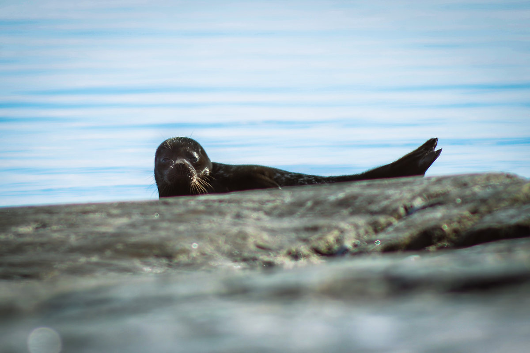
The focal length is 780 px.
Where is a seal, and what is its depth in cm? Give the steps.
Pixel: (220, 177)
Endpoints: (154, 173), (434, 160)
Apparent span = √((434 - 154)² + (173 - 160)²) = 280 px
Real span ≈ 98.0 cm
Distance from the camera = focal length · real span / apparent span = 780 · 98.0 / 280 = 273.0 cm
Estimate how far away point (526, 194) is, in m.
1.447
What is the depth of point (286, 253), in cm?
141.4
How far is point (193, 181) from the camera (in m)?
2.659
